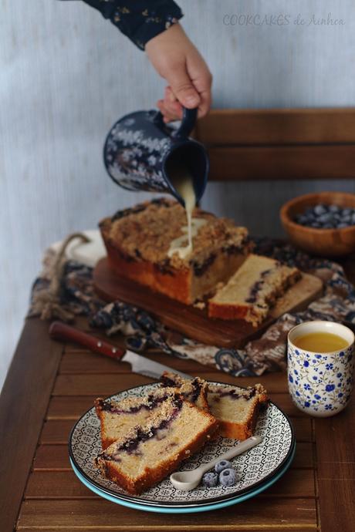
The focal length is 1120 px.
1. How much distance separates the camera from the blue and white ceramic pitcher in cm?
approx. 134 cm
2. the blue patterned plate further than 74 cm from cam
yep
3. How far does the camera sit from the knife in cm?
approx. 127 cm
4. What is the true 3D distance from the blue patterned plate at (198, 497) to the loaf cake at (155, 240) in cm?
approx. 48 cm
